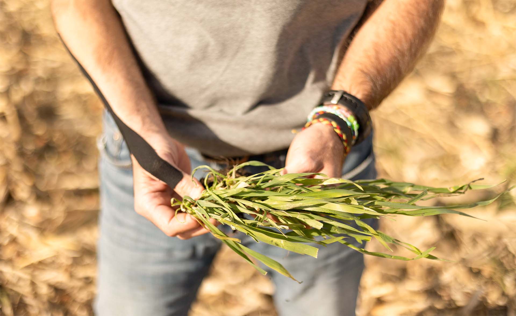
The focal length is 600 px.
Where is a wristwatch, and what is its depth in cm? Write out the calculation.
Pixel: (353, 108)
Endpoints: (332, 90), (370, 132)
Size in the image = sqrt((370 - 332)^2 + (132 - 90)^2) = 57 px
Actual size: about 7.8 cm
Depth = focal length * actual size / size in the image = 600 * 7.8 / 57 = 82.1 cm
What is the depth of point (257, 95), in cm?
83.4
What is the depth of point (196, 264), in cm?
91.5
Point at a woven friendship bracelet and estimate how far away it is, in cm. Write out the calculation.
Pixel: (339, 113)
Endpoints: (316, 107), (359, 126)
Size in the image = sqrt((359 - 316)^2 + (126 - 107)^2) = 47 px
Actual size: about 6.3 cm
Depth = focal length * actual size / size in the image = 600 * 6.3 / 47 = 80.4 cm
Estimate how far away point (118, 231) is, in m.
0.909
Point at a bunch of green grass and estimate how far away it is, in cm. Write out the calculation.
Pixel: (311, 210)
Endpoints: (172, 202), (494, 199)
Size in the image = sqrt((494 - 172)^2 + (202 - 199)^2) = 322 px
Actual size: about 38.3 cm
Depth = focal length * actual size / size in the image = 600 * 38.3 / 322 = 71.4 cm
